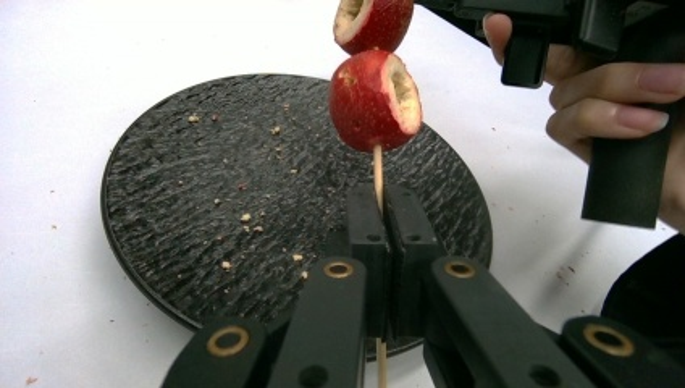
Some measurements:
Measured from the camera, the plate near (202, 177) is 19 cm away.
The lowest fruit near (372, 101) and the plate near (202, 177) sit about 13 cm from each other.
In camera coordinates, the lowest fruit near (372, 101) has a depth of 9 cm.
